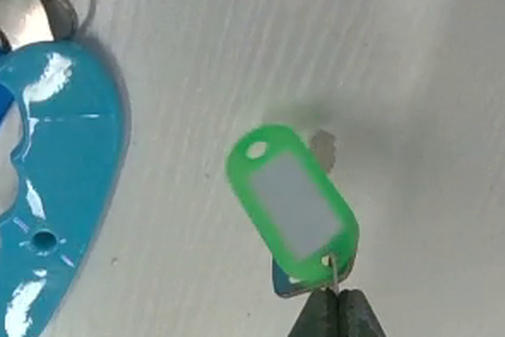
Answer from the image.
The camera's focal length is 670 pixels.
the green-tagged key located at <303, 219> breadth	2.0 cm
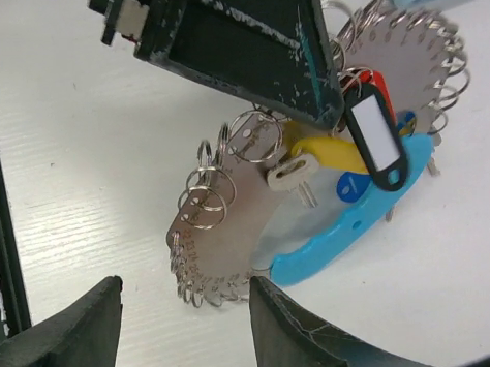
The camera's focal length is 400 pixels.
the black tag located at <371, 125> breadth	1.7 cm
